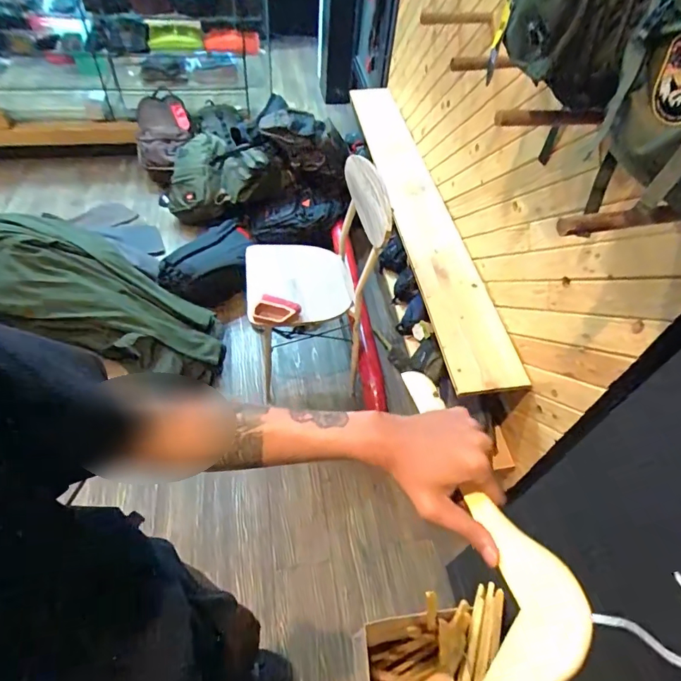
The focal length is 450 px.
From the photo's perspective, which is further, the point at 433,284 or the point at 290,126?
the point at 290,126

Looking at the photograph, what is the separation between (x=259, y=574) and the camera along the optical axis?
1370 mm

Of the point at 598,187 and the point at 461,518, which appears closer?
the point at 461,518

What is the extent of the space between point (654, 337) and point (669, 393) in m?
0.218

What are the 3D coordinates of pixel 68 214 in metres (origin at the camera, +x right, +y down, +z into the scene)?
(-1.436, -0.665, 2.365)

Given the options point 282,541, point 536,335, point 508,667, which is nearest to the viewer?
point 508,667

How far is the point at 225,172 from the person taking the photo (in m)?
2.189

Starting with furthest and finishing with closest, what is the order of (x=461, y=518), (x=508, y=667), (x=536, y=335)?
(x=536, y=335)
(x=461, y=518)
(x=508, y=667)

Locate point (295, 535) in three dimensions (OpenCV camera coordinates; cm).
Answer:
(-14.3, 62.1, 142.6)

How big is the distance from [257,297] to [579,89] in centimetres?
112.6

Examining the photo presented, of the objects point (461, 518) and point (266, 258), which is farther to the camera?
point (266, 258)

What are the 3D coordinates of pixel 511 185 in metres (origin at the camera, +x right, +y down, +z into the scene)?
(0.447, -0.405, 1.170)

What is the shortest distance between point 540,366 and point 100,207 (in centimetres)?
231.6

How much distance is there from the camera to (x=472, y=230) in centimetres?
141.9

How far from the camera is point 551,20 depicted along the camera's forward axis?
0.634 meters

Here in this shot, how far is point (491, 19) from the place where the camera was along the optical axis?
1209 millimetres

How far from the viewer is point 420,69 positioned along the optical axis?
1.700m

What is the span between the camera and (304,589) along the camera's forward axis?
133.7 cm

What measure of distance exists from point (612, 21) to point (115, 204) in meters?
2.407

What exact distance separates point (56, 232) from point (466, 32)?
1.525 m

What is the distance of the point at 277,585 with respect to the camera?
1.351 metres

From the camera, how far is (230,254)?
1.995 metres

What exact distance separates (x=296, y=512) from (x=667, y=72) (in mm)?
1390
